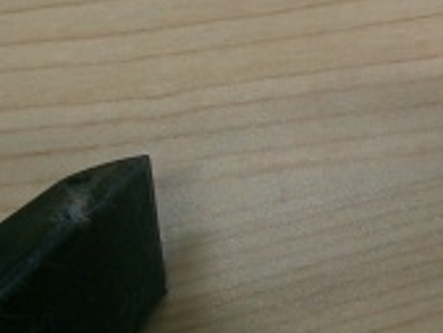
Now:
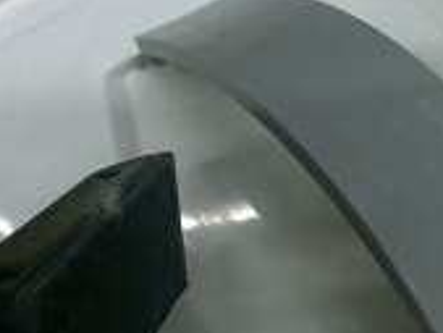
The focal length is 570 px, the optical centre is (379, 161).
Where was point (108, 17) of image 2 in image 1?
out of view
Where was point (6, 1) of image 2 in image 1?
out of view
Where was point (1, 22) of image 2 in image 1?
out of view
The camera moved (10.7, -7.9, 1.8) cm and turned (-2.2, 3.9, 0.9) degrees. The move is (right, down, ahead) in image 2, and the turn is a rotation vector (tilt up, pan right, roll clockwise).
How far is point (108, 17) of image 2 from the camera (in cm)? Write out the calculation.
In image 1: out of view, so can't triangulate
Estimated depth: about 13.7 cm
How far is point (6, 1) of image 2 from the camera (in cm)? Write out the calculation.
In image 1: out of view, so can't triangulate
Estimated depth: about 13.7 cm
